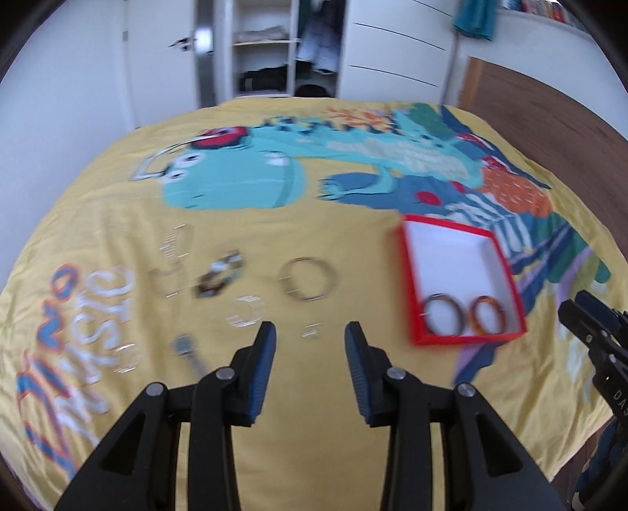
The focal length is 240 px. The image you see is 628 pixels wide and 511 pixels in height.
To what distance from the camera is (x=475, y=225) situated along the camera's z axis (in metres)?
0.423

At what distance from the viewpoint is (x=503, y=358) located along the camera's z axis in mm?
253

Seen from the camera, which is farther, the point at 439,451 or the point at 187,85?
the point at 187,85

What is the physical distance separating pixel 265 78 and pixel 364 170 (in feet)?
4.054

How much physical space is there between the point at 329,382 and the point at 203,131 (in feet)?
2.678

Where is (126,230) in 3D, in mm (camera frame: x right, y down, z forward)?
(-352, -66, 358)

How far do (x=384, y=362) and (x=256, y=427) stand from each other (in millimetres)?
195

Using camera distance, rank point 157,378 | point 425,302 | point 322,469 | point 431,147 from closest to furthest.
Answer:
point 322,469, point 157,378, point 425,302, point 431,147

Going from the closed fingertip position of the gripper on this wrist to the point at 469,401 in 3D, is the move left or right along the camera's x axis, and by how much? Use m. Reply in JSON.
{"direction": "right", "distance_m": 0.052}

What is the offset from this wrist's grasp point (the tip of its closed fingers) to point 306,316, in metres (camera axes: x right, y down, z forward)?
(-0.005, 0.029, 0.167)

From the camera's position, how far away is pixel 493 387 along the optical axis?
0.225 meters

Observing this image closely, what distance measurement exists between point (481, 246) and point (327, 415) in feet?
1.327

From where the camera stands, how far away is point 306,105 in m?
0.865

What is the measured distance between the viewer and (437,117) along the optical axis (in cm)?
78.6

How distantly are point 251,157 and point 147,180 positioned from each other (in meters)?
0.271

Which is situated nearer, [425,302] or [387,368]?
[387,368]

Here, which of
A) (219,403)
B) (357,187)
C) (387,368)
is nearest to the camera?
(219,403)

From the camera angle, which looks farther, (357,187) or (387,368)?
(357,187)

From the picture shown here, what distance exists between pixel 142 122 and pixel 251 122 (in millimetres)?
1706

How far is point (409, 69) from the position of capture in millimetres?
1048

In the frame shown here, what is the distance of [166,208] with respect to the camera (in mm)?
403

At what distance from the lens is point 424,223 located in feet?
1.218

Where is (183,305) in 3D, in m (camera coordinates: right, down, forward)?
(-0.171, 0.054, 0.290)

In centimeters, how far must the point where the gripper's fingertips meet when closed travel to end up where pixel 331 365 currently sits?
15.1

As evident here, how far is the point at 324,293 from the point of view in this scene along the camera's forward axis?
1.051ft

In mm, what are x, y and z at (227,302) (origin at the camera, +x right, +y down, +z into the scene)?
(-108, 48, 298)

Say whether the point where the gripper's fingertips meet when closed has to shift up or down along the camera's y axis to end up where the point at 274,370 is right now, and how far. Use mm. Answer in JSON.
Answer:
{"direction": "down", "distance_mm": 83}
